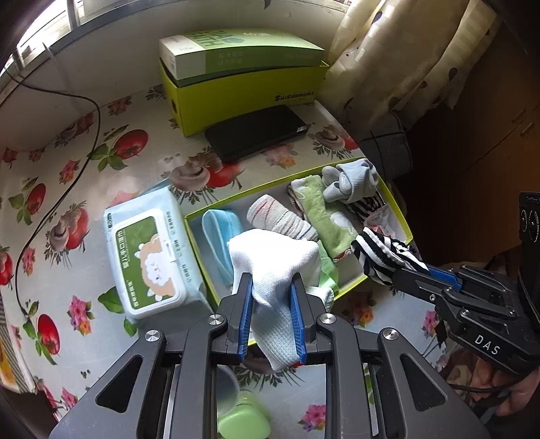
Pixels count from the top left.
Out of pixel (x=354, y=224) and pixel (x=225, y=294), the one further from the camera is pixel (x=354, y=224).
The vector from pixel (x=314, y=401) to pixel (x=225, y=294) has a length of 0.189 m.
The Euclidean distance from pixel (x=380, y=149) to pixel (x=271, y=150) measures 0.465 m.
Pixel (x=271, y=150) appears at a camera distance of 0.308 m.
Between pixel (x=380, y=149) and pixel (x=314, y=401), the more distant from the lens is pixel (x=380, y=149).
